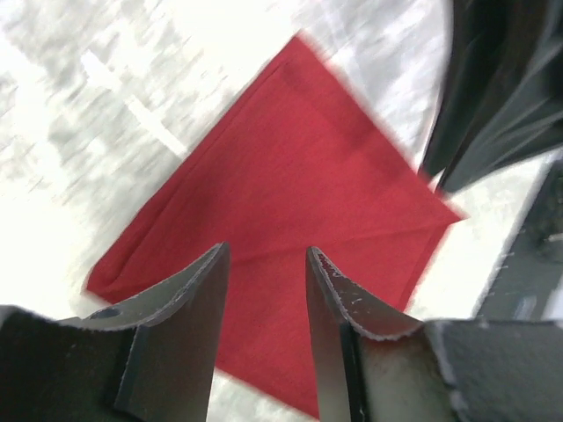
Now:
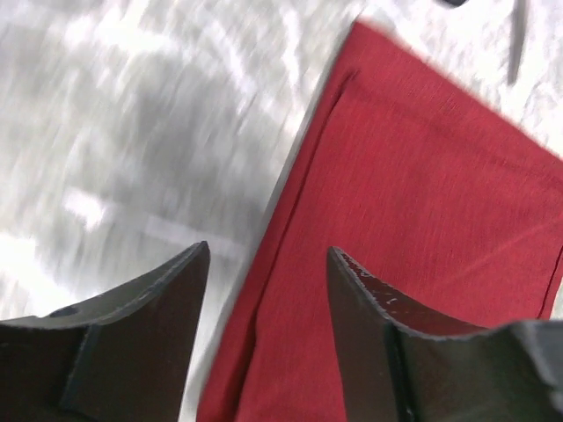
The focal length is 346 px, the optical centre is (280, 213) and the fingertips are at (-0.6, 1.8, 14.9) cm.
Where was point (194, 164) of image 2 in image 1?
[183, 84]
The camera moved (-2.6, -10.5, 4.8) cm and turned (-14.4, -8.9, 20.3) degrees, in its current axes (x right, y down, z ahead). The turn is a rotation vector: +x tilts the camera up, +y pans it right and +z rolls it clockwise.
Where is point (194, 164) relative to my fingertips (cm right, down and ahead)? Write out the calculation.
Match in image 1: (183, 84)
Lens distortion: small
Corrected for the turn = (183, 84) rotated by (14.4, 8.9, -20.3) degrees = (173, 21)
Shift in y = 21 − 164 = -143 px
Pixels from centre = 21 − 213 = -192 px
Depth = (focal length × move down − pixels from centre × move ahead) / shift = (346 × (-10.5) − (-192) × 4.8) / (-143) = (-3633 − (-921.6)) / (-143) = -2711.4 / (-143) = 19.0 cm
Right of the camera = (x − centre x) × depth / focal length = (194 − 280) × 19.0 / 346 = -4.7 cm
Down from the camera = (y − centre y) × depth / focal length = (164 − 213) × 19.0 / 346 = -2.7 cm
Offset = (right, down, depth) − fingertips = (-4.7, -2.7, 19.0) − (-0.6, 1.8, 14.9) = (-4.1, -4.5, 4.1) cm
Is that point where the fingertips would close? no
